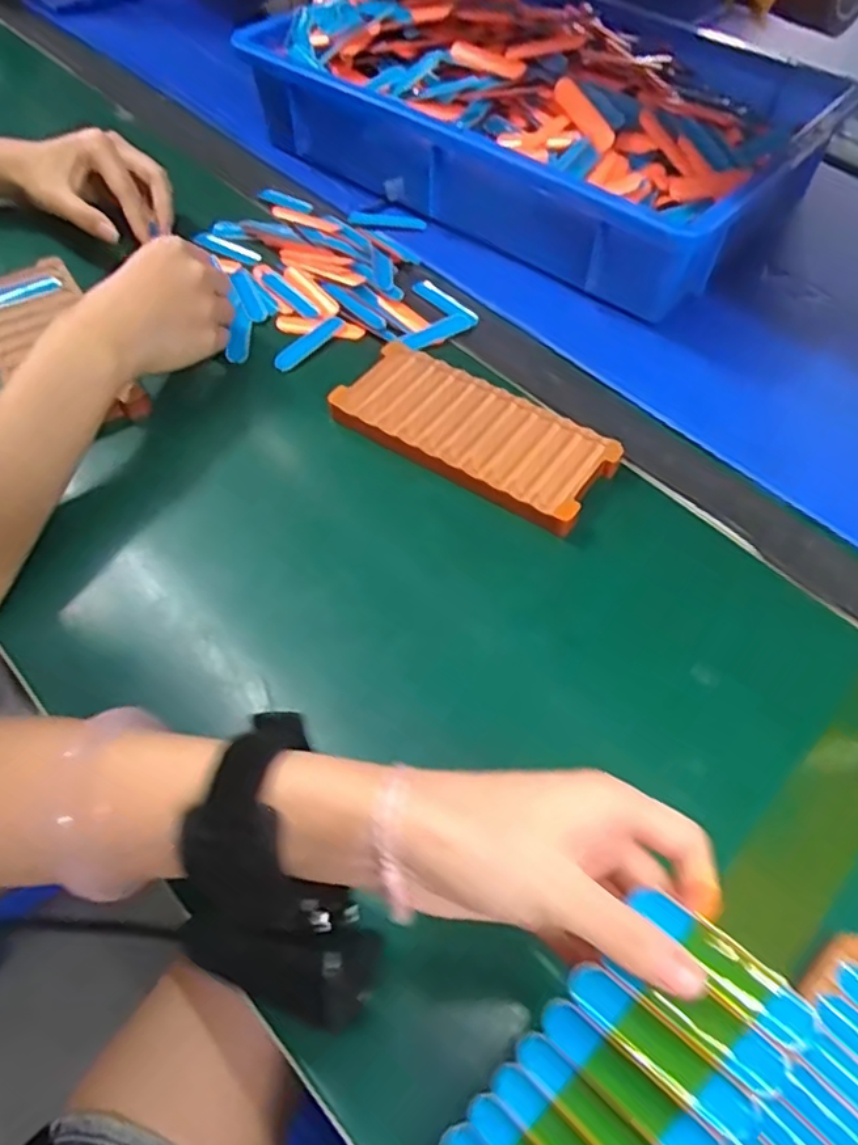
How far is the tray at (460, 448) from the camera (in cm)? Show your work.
Opposite edges: (334, 388), (579, 513)
Real span ≈ 17.4 cm
Apparent span = √((579 − 334)² + (513 − 388)²) = 275 px
Focal length ≈ 740 px
Depth = focal length × real span ÷ apparent span = 740 × 17.4 ÷ 275 = 46.8 cm
